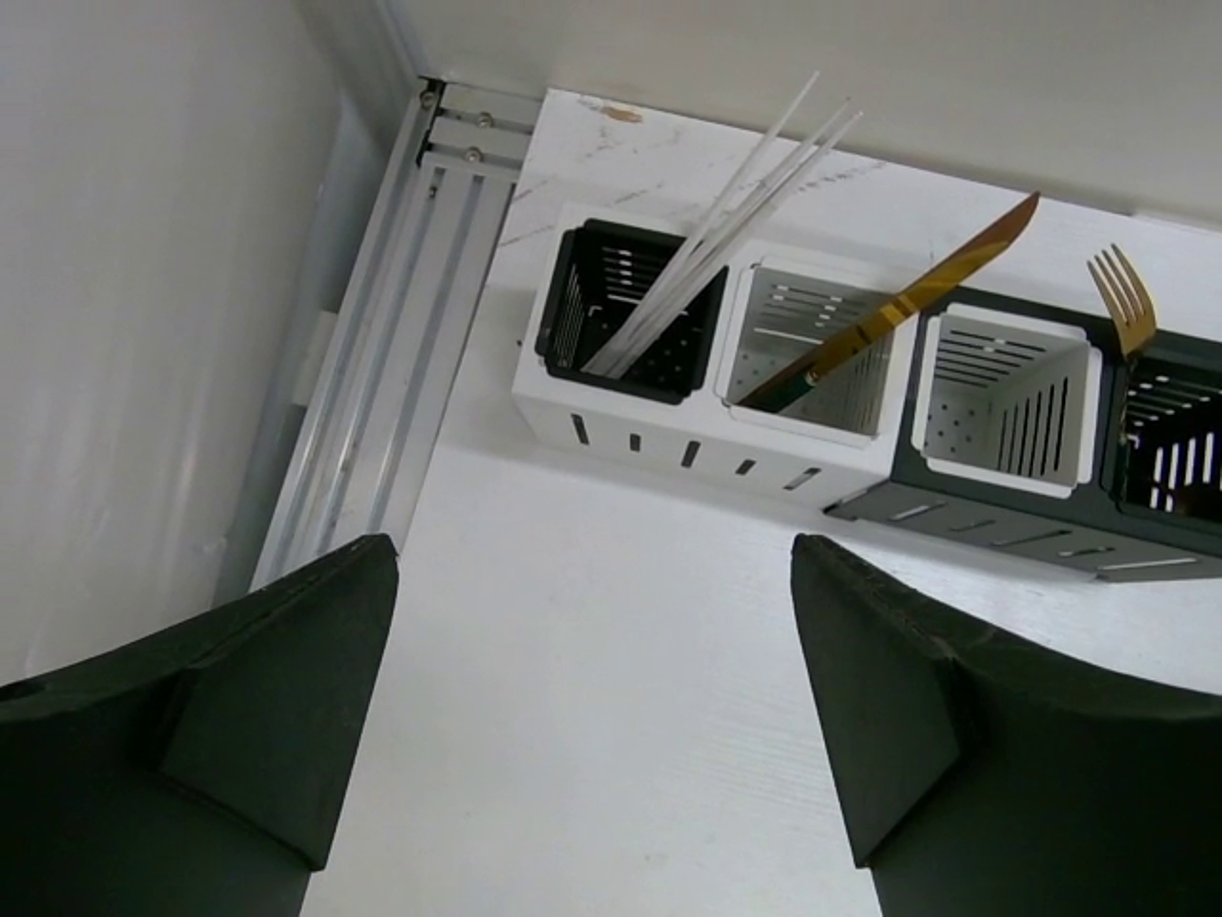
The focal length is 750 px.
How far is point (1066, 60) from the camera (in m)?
0.410
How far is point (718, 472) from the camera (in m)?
0.439
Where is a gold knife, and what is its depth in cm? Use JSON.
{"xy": [795, 381], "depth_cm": 40.6}
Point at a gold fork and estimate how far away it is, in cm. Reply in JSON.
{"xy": [1127, 297], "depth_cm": 34.6}
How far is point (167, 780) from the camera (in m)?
0.075
